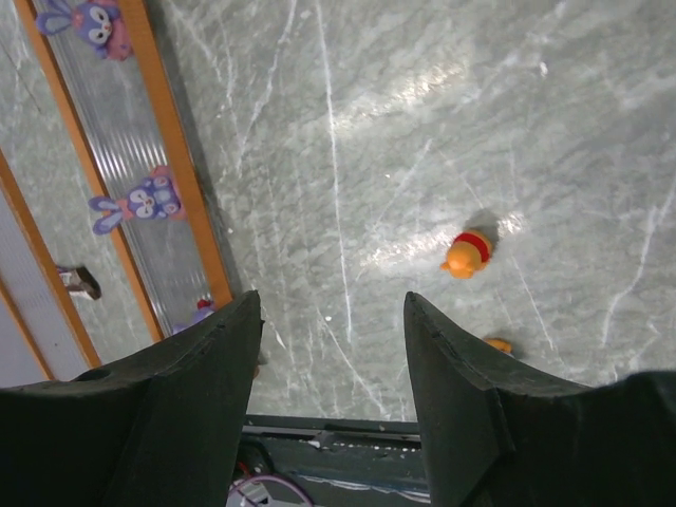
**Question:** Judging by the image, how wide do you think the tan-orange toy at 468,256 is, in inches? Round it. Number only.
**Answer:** 1

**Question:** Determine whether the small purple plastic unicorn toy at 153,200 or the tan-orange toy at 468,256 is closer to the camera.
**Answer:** tan-orange toy

